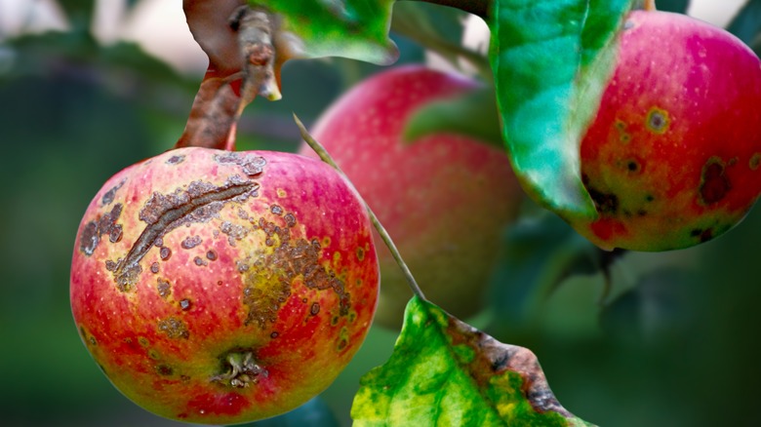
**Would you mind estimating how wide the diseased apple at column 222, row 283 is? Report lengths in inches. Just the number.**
2.8

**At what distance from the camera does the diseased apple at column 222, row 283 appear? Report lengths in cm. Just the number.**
32.5

